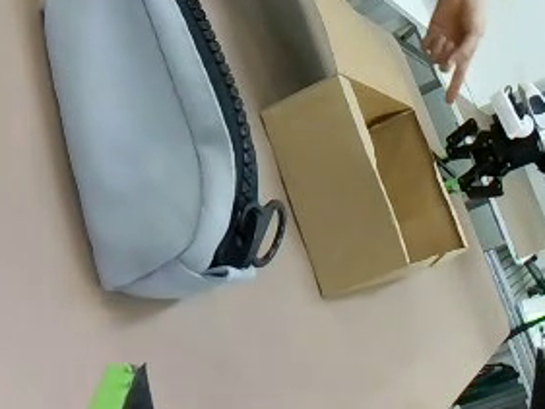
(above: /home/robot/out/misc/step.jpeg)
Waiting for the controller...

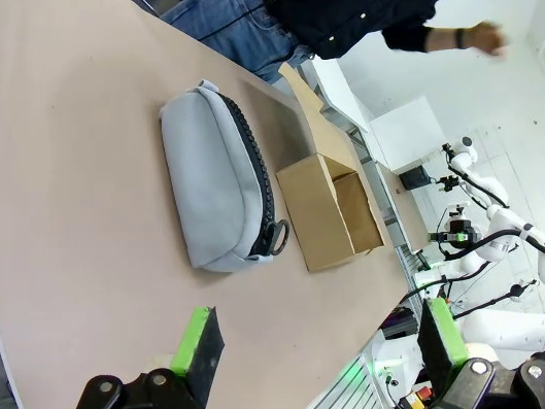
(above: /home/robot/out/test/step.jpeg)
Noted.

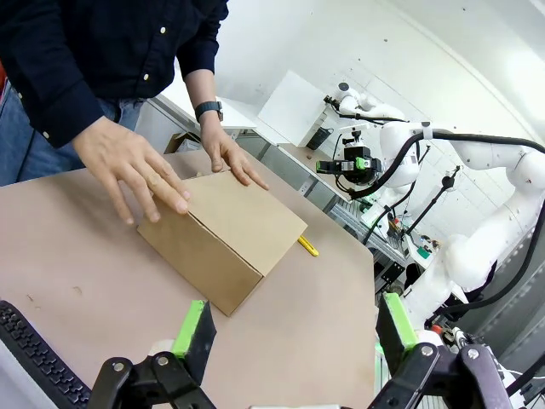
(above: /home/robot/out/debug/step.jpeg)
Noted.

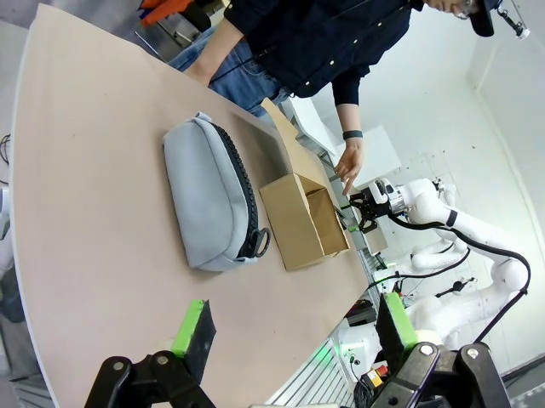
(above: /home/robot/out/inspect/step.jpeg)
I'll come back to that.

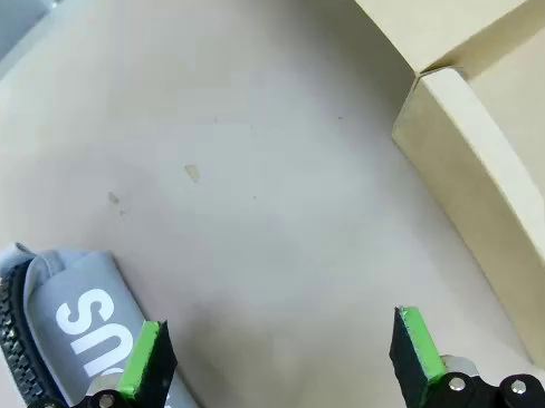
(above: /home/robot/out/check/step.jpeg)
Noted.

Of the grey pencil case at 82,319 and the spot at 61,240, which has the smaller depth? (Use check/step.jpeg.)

grey pencil case at 82,319

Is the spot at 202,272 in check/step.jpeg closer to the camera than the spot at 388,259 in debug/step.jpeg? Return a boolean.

true

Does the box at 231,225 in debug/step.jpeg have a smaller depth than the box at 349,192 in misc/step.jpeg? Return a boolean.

true

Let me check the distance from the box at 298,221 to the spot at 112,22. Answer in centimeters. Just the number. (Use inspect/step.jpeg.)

177.6

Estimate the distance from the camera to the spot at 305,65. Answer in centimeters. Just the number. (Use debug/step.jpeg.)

311.7

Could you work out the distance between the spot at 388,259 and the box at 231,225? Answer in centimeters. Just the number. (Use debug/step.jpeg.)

179.4

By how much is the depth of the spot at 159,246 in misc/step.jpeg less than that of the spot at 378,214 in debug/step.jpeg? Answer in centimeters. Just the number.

151.9

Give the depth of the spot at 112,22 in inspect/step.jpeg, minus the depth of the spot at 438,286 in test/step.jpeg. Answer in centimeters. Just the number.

-60.6

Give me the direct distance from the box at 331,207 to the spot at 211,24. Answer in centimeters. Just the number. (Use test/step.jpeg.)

47.5

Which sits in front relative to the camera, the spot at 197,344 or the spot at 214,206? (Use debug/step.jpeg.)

spot at 197,344

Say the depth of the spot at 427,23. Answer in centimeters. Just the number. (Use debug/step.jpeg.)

250.1

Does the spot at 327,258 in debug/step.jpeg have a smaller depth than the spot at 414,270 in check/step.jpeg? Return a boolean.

false

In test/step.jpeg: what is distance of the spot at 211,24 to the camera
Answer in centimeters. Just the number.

73.5

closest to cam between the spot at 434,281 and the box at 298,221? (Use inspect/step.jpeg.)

box at 298,221

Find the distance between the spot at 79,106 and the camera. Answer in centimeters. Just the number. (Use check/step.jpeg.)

27.9

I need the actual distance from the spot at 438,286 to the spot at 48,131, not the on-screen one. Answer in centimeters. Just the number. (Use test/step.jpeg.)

222.1

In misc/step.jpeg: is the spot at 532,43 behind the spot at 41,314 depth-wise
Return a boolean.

true

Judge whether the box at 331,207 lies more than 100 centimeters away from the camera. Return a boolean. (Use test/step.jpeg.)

false

